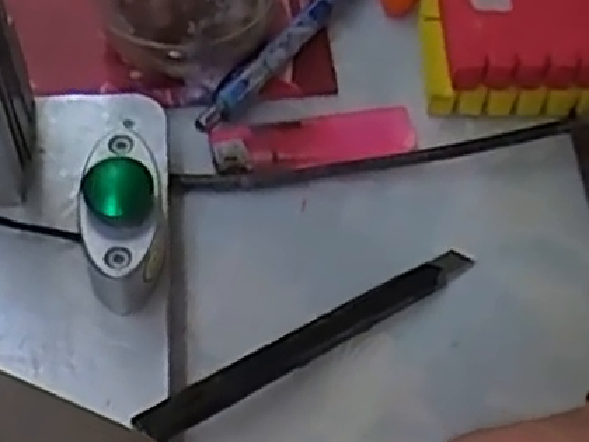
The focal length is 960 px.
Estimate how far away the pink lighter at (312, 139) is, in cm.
37.4
